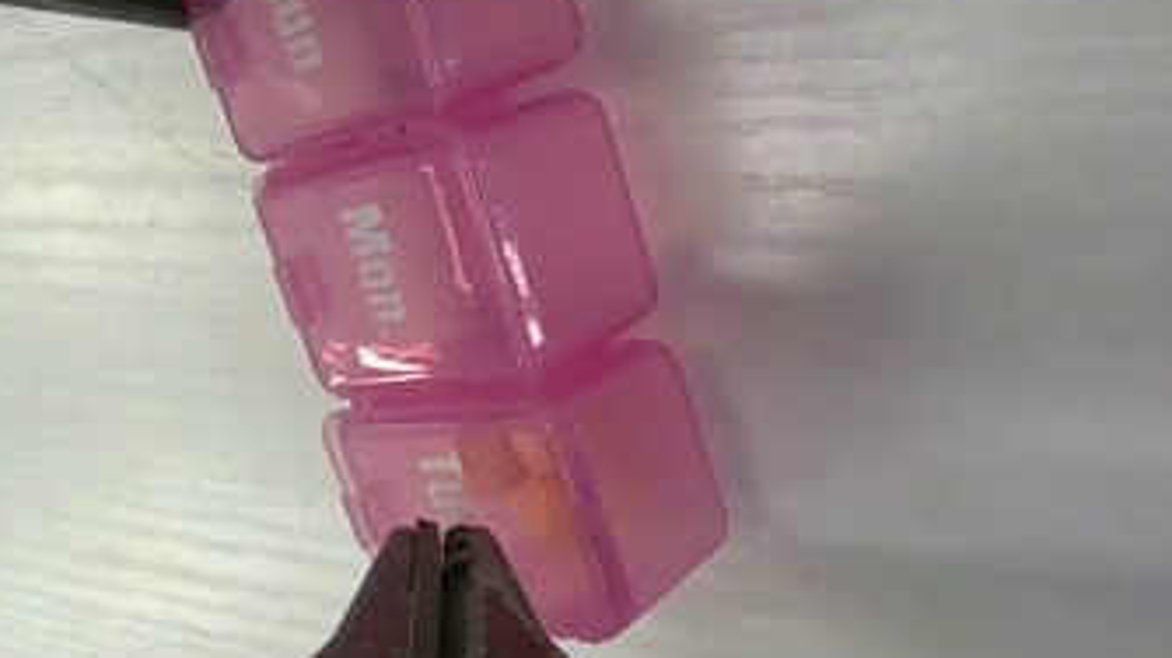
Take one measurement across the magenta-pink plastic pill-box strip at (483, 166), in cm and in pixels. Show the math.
Real size ≈ 3.8 cm
Endpoints: (269, 237), (608, 126)
Apparent size = √((608 - 269)² + (237 - 126)²) = 357 px
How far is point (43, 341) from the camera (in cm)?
21.4
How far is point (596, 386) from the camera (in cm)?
13.8
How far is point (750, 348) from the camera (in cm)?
15.2
